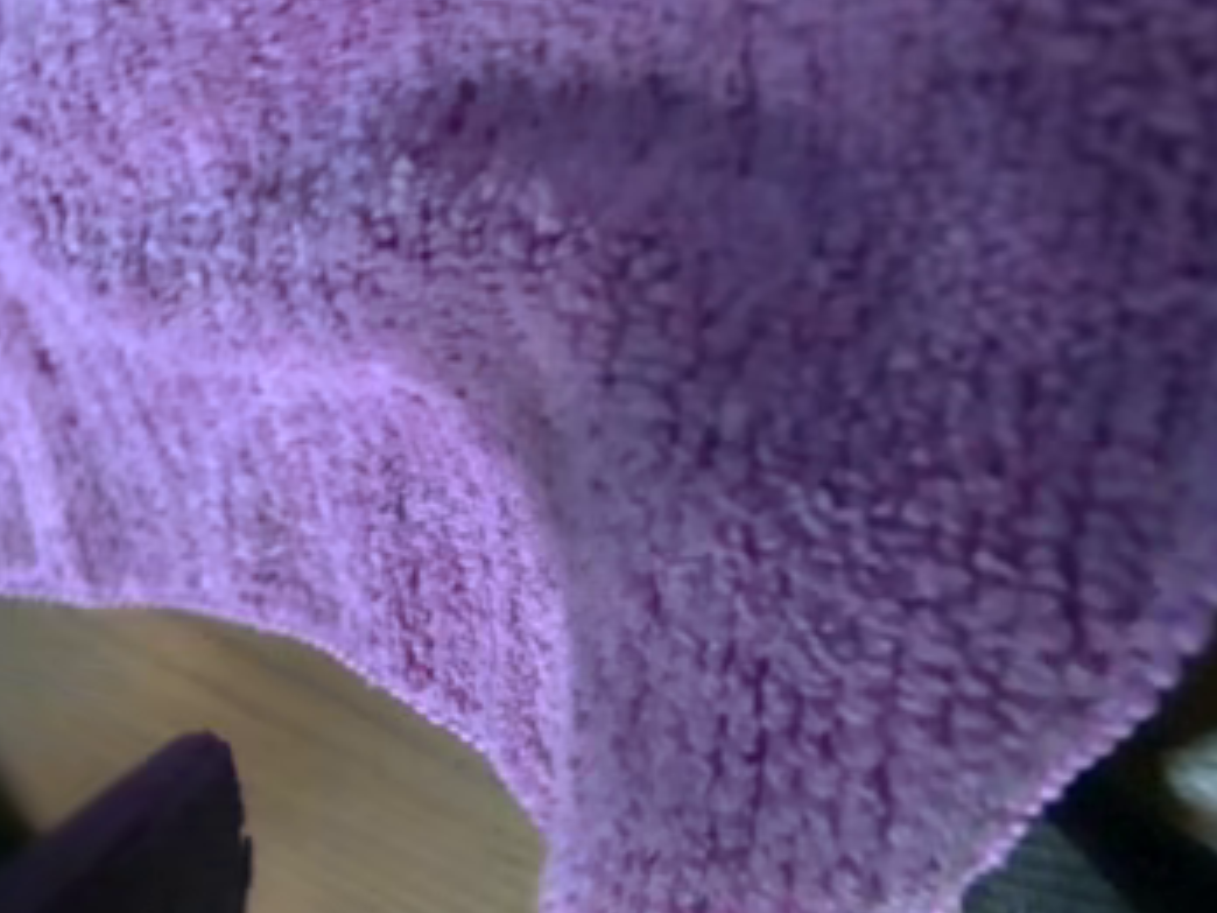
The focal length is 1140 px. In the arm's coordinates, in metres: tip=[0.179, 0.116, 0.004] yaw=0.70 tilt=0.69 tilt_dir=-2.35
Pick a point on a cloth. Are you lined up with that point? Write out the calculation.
Cloth: at (491, 225)
Where the gripper would land if lowered straight down: (582, 810)
Offset right in the picture ≈ -0.017 m
Offset up in the picture ≈ 0.045 m
Picture right, in the arm's axes = (cos(yaw), sin(yaw)) = (cos(0.70), sin(0.70)) = (0.765, 0.644)
Picture up, in the arm's axes = (-sin(yaw), cos(yaw)) = (-0.644, 0.765)
Move = offset right × picture right + offset up × picture up = -0.017 × (0.765, 0.644) + 0.045 × (-0.644, 0.765) = (-0.042, 0.023) m
New position = tip + move = (0.179, 0.116) + (-0.042, 0.023) = (0.137, 0.139) m
Length of the move = √((-0.042)² + 0.023²) = 0.048 m
Lined up (within 0.02 m)? 0.048 ≥ 0.02, so no
